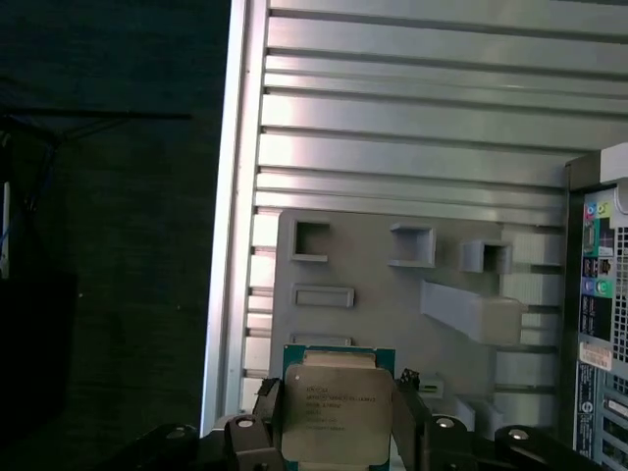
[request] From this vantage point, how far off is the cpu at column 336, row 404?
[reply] 15.2 cm
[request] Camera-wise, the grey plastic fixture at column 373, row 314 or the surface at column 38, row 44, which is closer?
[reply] the grey plastic fixture at column 373, row 314
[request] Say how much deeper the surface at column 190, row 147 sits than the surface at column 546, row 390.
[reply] 84.0 cm
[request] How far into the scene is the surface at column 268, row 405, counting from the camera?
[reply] 13.0 cm
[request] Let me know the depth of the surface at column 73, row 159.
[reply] 122.4 cm
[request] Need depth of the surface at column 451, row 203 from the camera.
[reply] 38.4 cm
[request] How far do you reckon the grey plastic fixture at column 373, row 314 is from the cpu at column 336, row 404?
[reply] 22.8 cm
